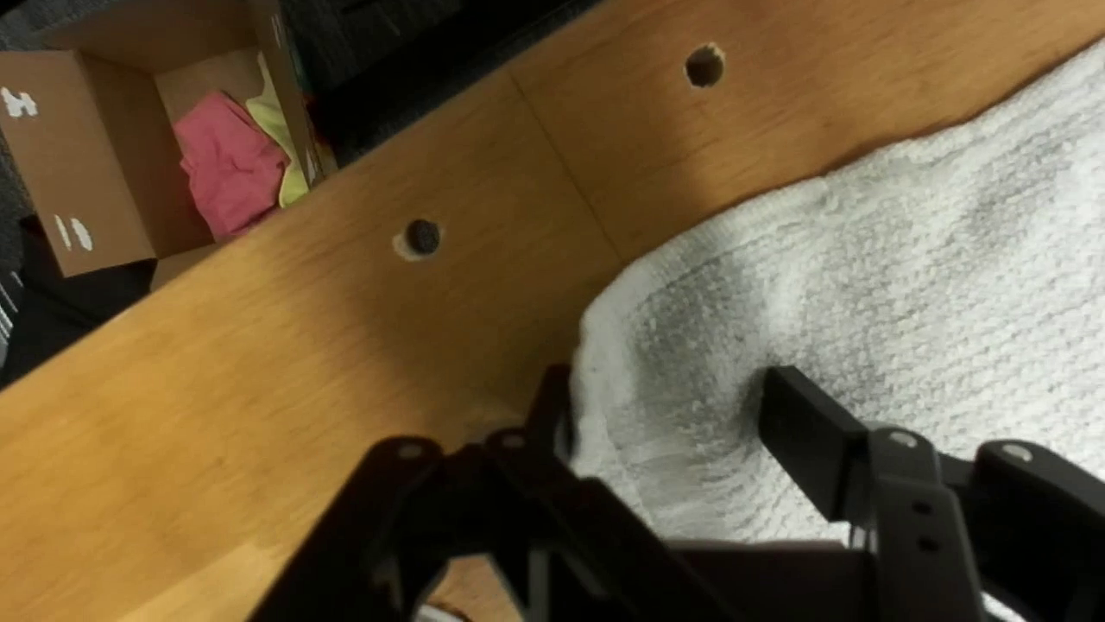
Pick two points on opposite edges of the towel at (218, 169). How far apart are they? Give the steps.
Actual span: about 14.7 cm
Edge pixels: (192, 191), (264, 133)
Span in pixels = sqrt((264 - 192)^2 + (191 - 133)^2) = 92 px
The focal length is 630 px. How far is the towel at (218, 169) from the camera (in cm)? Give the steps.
Depth = focal length * actual span / span in pixels = 630 * 14.7 / 92 = 100.7 cm
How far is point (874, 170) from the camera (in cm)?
15.7
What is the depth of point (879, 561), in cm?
8.3
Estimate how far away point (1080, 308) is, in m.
0.163
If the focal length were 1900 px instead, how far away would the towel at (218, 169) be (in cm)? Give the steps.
Depth = focal length * actual span / span in pixels = 1900 * 14.7 / 92 = 303.6 cm
